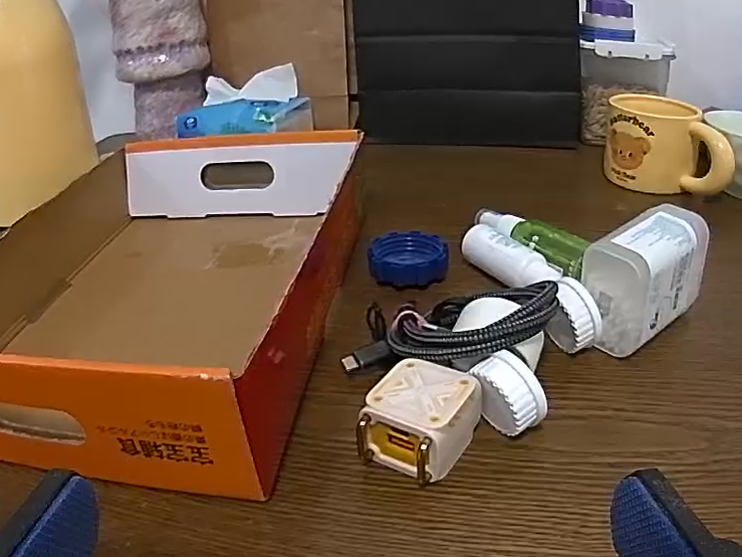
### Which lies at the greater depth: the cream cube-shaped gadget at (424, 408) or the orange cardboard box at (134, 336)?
orange cardboard box

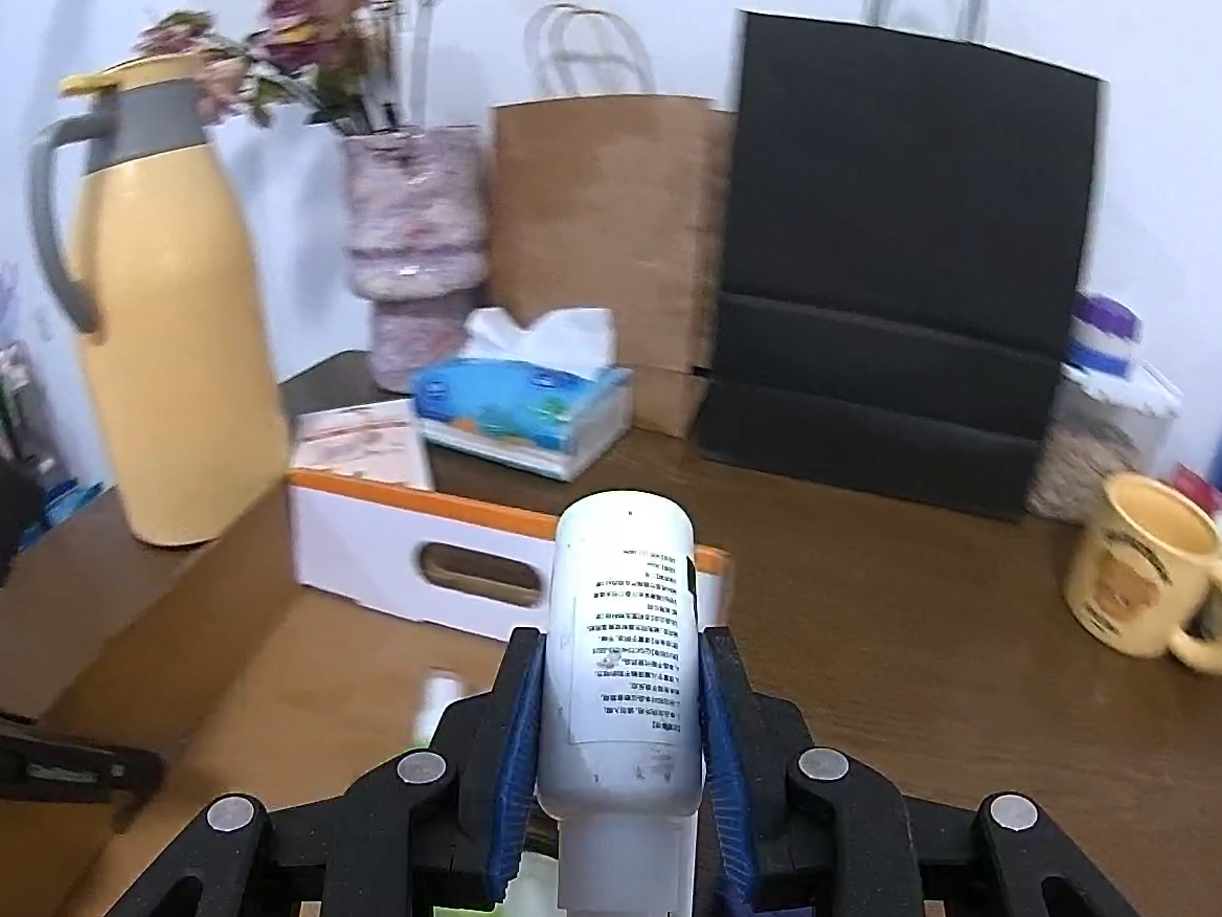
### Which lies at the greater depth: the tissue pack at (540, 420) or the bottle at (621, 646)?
tissue pack

